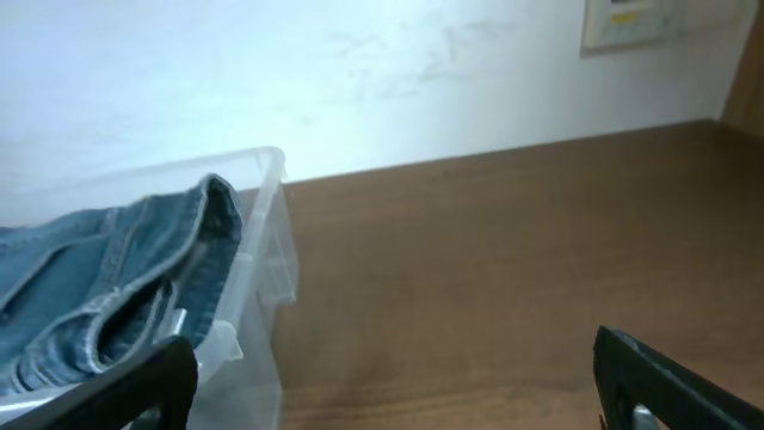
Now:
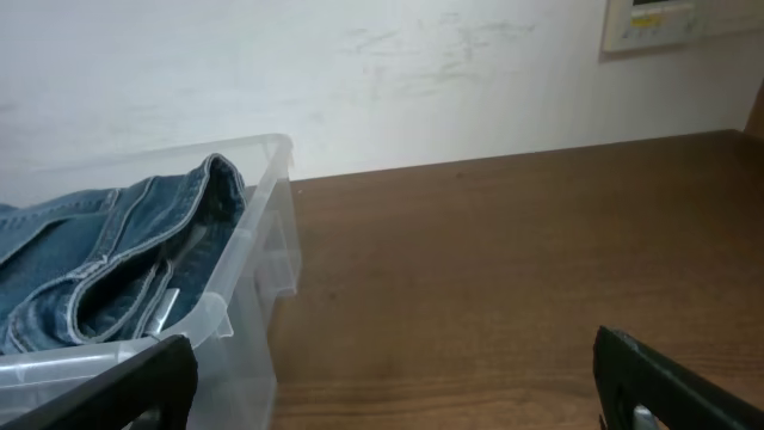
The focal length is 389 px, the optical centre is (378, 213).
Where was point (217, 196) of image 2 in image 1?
[215, 213]
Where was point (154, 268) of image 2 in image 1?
[160, 290]
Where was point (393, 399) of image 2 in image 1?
[392, 400]
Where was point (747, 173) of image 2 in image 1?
[720, 164]
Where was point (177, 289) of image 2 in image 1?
[183, 310]
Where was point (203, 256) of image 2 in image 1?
[205, 274]
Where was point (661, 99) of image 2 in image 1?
[640, 92]
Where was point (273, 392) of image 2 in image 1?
[280, 399]
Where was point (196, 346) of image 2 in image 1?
[212, 374]
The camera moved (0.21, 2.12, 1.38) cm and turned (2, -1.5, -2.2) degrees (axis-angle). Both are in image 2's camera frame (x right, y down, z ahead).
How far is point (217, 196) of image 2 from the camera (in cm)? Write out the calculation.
Match in image 1: (215, 213)
Lens distortion: small
With the camera's turn undone = (215, 213) rotated by (-2, 1.5, 2.2) degrees = (227, 221)
Parallax in y = 221 - 196 = 25 px
Pixels from centre = 221 - 213 = 8 px
Depth = (focal length · move down - pixels from centre · move ahead) / parallax = (389 · 2.12 - 8 · 1.38) / 25 = (824.68 - 11.04) / 25 = 813.64 / 25 = 32.5 cm
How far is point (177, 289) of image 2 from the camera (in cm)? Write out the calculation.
Match in image 1: (183, 310)
Lens distortion: small
With the camera's turn undone = (183, 310) rotated by (-2, 1.5, 2.2) degrees = (190, 316)
Parallax in y = 316 - 289 = 27 px
Pixels from centre = 316 - 213 = 103 px
Depth = (focal length · move down - pixels from centre · move ahead) / parallax = (389 · 2.12 - 103 · 1.38) / 27 = (824.68 - 142.14) / 27 = 682.54 / 27 = 25.3 cm
